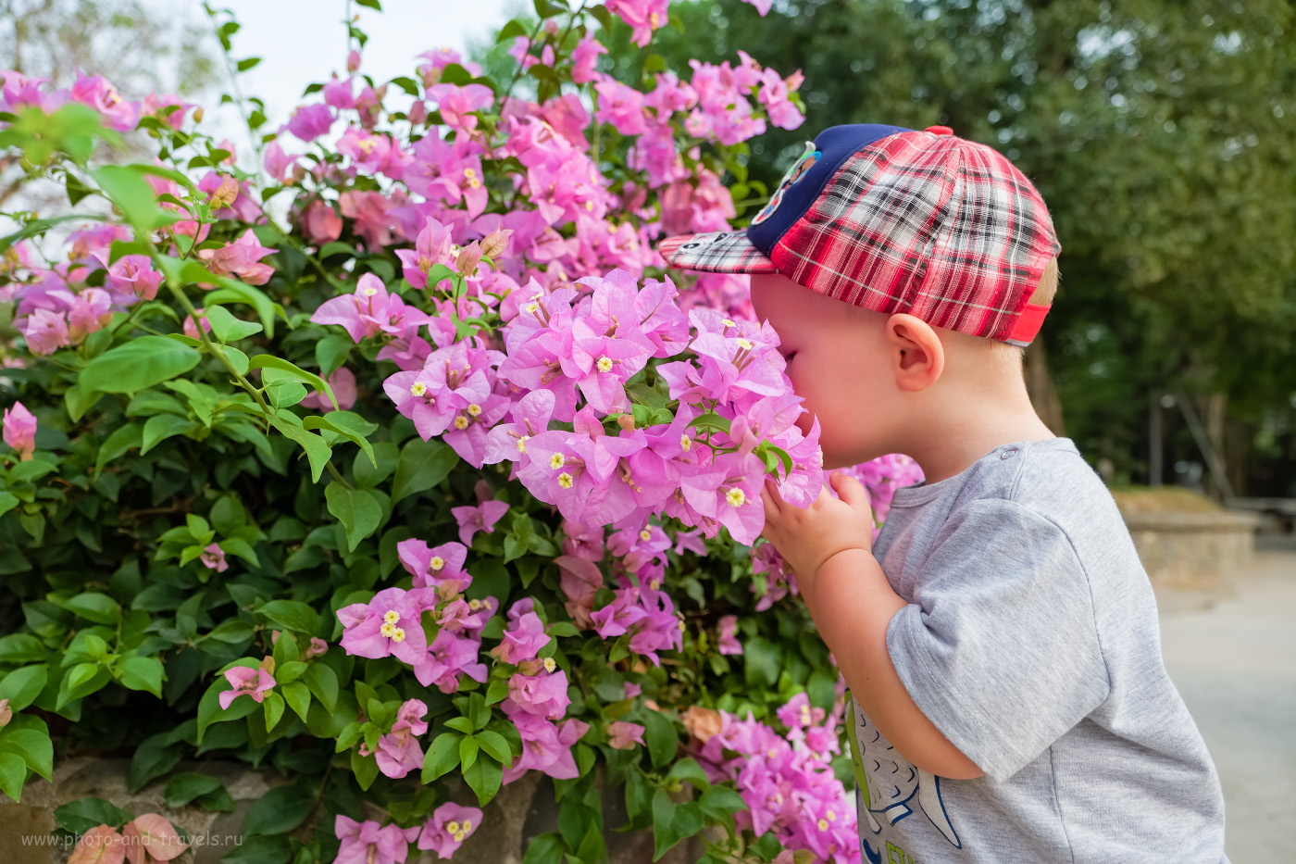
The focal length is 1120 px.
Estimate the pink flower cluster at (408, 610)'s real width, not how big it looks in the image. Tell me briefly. Somewhere near 9.3 centimeters.
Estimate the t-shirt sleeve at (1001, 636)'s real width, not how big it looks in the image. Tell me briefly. Somewhere near 11.1 centimeters.
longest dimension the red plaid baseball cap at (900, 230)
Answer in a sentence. It's about 24.0 centimeters long.
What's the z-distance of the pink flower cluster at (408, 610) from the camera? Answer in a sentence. The depth is 64.9 centimeters.
